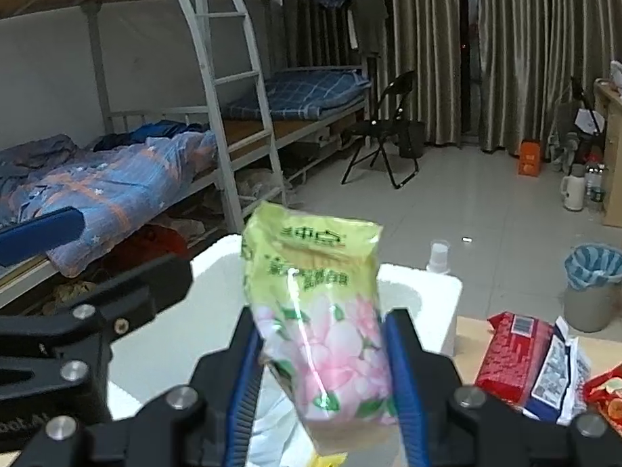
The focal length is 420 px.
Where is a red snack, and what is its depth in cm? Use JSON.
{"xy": [513, 360], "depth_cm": 32.0}
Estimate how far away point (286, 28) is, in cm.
370.9
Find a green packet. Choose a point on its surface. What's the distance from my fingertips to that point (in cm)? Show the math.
Where the fingertips would meet: pixel (326, 326), depth: about 12.9 cm
Green packet: pixel (310, 268), depth: about 11.0 cm
Ahead = object depth - fingertip depth = 11.0 - 12.9 = -1.9 cm
Right of the fingertips: about -0.5 cm
Down from the fingertips: about -2.1 cm
Distance = sqrt(ahead^2 + right^2 + down^2) = sqrt((-1.9)^2 + (-0.5)^2 + (-2.1)^2) = 2.9 cm
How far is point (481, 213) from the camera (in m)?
2.298
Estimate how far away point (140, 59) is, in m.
2.435
